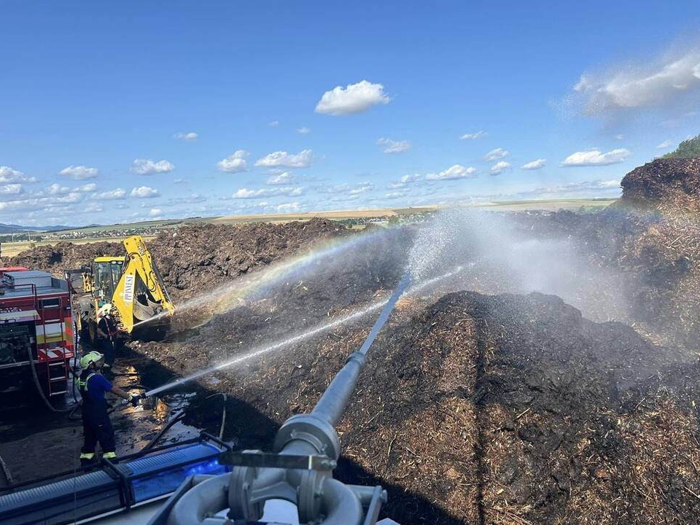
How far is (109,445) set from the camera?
793 centimetres

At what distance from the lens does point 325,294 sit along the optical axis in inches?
718

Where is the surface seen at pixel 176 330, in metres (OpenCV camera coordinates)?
(-6.95, 2.73, 20.57)

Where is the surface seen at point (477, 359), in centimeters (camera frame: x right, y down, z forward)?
(225, 171, 902)

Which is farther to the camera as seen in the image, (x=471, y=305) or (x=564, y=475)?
(x=471, y=305)

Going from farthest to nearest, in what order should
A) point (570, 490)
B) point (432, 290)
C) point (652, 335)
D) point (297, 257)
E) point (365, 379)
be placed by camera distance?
point (297, 257) → point (432, 290) → point (652, 335) → point (365, 379) → point (570, 490)

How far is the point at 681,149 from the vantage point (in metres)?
36.6

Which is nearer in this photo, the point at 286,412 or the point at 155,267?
the point at 286,412

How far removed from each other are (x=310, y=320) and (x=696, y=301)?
34.6 ft

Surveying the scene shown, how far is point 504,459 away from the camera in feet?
24.1

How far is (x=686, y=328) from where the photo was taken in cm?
1139

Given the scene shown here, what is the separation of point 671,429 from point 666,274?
6.94 metres

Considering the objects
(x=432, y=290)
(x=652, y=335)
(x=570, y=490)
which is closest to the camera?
(x=570, y=490)

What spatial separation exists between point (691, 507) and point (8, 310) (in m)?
12.7

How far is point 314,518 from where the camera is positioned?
6.60ft

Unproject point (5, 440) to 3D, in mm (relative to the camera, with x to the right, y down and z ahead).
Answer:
(-6983, 3615, 10484)

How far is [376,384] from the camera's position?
9634 mm

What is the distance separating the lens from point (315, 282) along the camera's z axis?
64.0 ft

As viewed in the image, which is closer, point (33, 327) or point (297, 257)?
point (33, 327)

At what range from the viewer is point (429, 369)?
918cm

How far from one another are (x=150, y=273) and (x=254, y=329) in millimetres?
4546

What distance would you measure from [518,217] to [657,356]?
14176 millimetres

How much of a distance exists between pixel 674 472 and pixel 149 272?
16.8 metres
